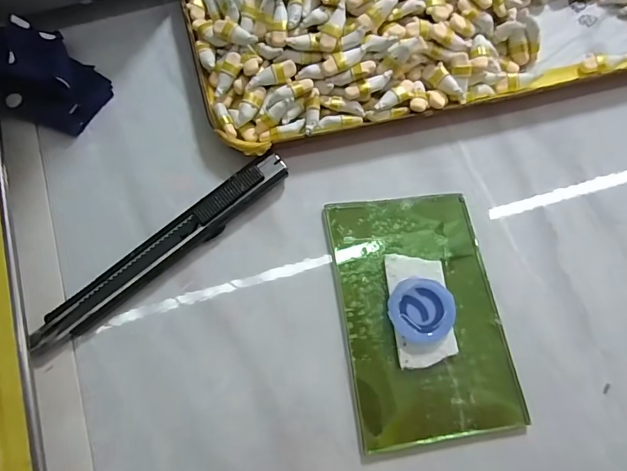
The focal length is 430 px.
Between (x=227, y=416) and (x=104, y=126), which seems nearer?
(x=227, y=416)

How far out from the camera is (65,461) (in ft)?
0.551

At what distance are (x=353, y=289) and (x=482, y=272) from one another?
5.8 cm

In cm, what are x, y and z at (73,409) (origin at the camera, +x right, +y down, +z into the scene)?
(-10.2, 7.4, 17.4)

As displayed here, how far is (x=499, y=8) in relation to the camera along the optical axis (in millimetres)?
213

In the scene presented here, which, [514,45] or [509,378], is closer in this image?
[509,378]

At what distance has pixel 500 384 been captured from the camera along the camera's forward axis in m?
0.185

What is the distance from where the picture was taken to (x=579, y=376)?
0.192 metres

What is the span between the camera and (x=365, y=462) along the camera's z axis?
7.01 inches

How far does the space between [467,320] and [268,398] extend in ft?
0.302

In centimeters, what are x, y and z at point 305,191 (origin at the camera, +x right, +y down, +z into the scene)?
(-0.4, -2.1, 20.3)

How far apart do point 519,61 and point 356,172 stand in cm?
9.8

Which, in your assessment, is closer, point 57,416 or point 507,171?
point 57,416

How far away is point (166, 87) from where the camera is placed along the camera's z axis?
210 millimetres

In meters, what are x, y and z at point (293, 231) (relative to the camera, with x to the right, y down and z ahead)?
(-0.010, -0.002, 0.199)

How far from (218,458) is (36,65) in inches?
7.57

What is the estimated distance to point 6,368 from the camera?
0.510 feet

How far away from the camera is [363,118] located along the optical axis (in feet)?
0.665

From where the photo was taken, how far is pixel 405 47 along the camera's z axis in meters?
0.192

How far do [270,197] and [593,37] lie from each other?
0.604 feet

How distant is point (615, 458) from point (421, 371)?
0.083 m
